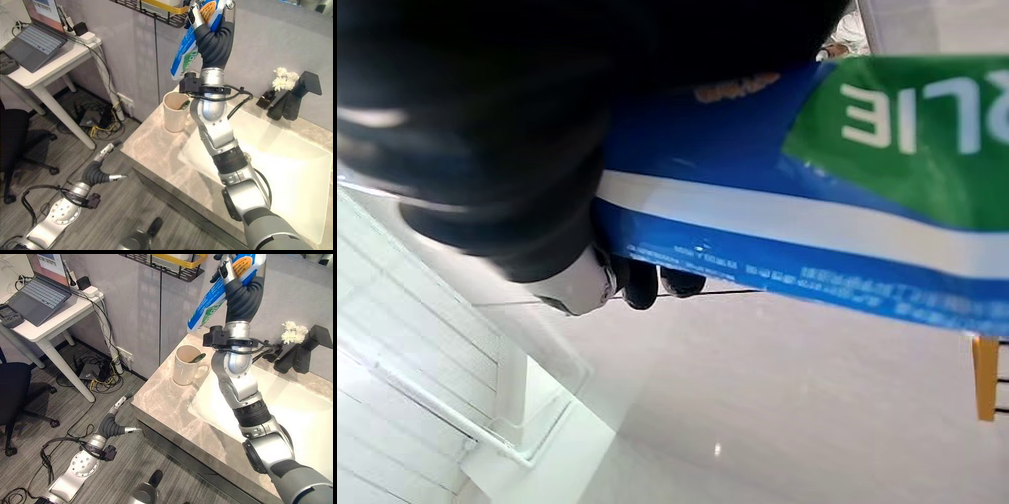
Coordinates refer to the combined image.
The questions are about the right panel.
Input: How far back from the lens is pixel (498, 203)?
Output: 6.1 cm
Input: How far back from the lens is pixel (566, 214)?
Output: 7.6 cm
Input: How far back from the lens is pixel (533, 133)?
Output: 6.0 cm
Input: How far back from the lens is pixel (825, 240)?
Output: 6.0 cm
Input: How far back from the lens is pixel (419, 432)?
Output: 177.5 cm
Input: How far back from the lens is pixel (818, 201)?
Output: 6.0 cm
